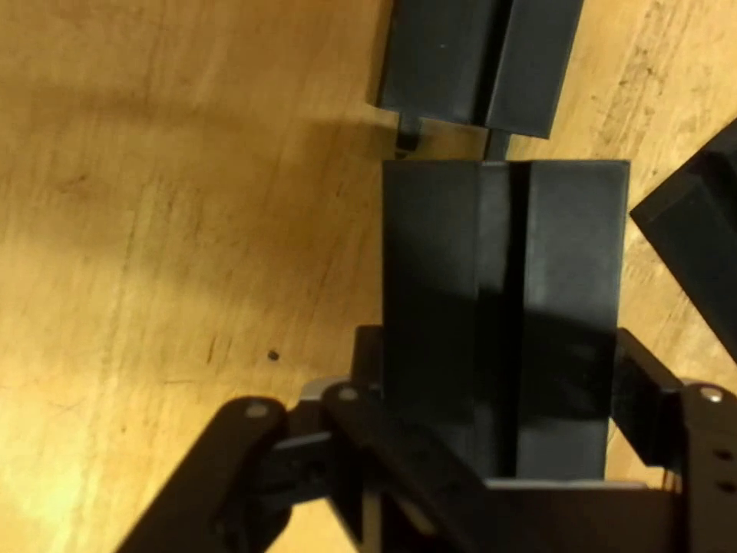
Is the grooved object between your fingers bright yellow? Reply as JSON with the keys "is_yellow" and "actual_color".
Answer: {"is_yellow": false, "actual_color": "black"}
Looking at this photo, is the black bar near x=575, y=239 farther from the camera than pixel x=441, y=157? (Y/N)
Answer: N
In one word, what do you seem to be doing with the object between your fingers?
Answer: Grasping
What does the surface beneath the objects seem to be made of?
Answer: Light-coloured wood
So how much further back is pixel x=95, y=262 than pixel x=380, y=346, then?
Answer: Around 0.064 meters
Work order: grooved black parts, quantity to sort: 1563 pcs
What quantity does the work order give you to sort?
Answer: 1563 pcs
